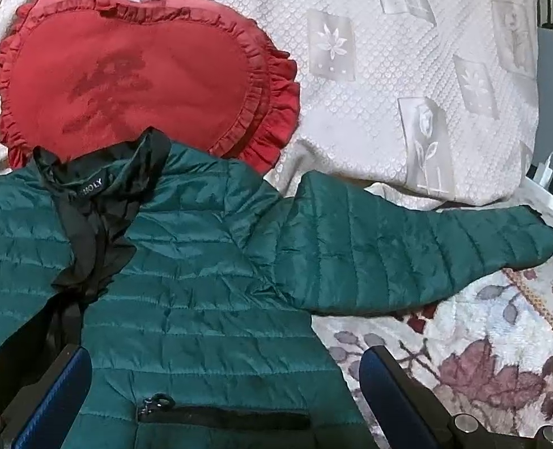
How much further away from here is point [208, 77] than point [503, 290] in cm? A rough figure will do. About 6 centimetres.
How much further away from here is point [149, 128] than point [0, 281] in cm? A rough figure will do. About 12 centimetres.
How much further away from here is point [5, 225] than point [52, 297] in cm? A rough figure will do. About 8 centimetres.
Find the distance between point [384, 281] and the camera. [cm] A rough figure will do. About 38 centimetres.
